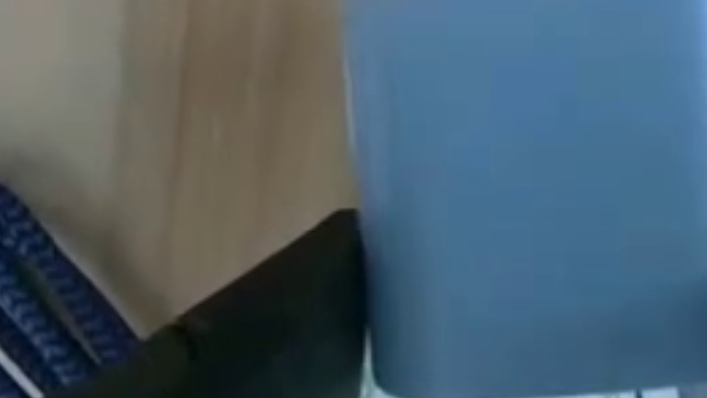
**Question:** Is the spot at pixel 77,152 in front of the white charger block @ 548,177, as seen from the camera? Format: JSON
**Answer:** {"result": false}

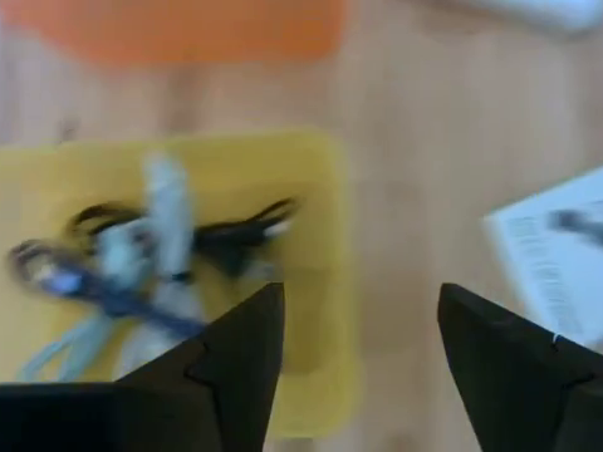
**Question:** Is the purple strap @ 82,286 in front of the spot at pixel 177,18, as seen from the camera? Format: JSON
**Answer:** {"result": true}

